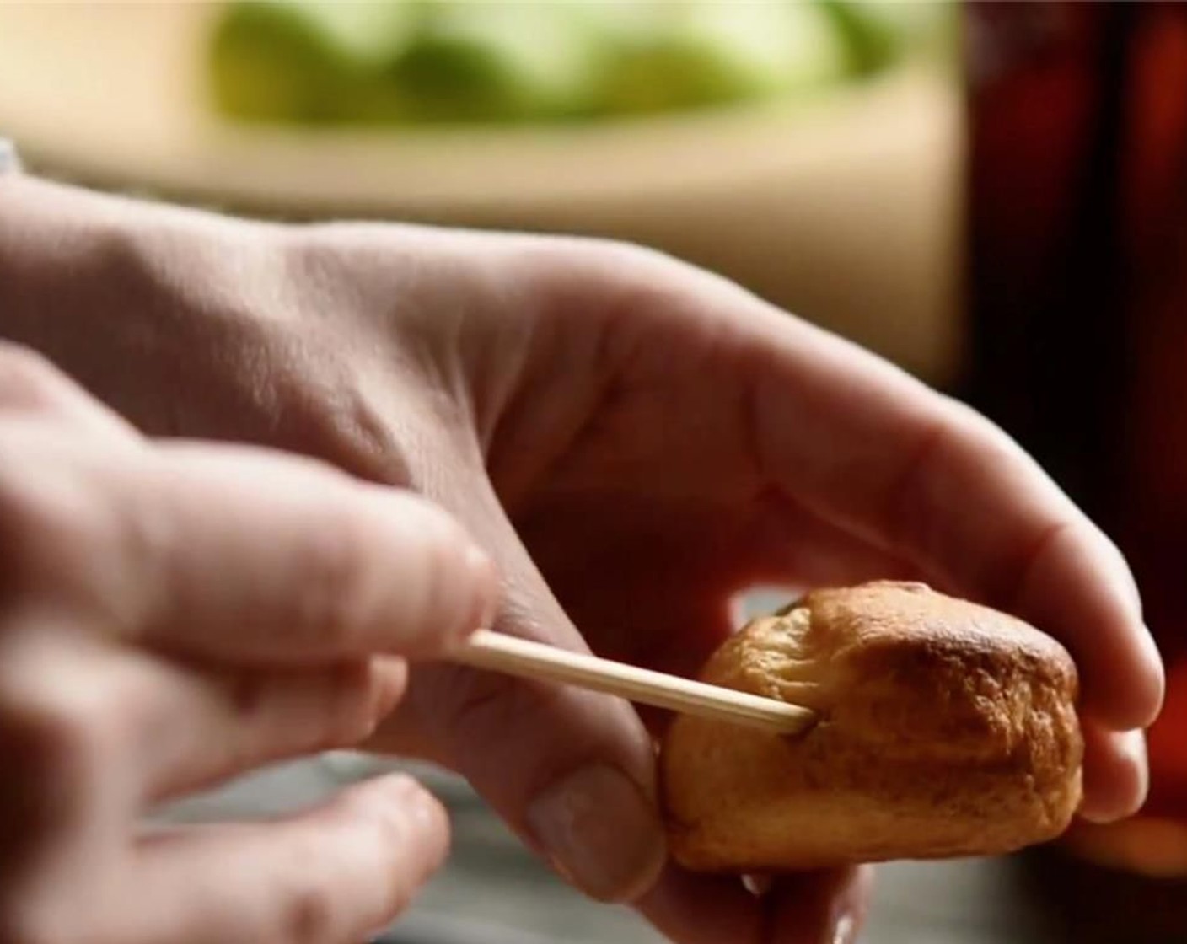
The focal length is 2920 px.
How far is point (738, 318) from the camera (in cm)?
43.7
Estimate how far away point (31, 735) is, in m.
0.265
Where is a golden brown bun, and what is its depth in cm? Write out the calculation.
Position in the image: (878, 738)
Endpoints: (663, 781), (1073, 699)
Size in pixels = √((1073 - 663)² + (781 - 699)²) = 418 px
Actual size ≈ 4.9 cm
Depth = focal length × actual size / size in pixels = 2920 × 4.9 / 418 = 34.2 cm
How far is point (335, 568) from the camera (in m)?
0.283
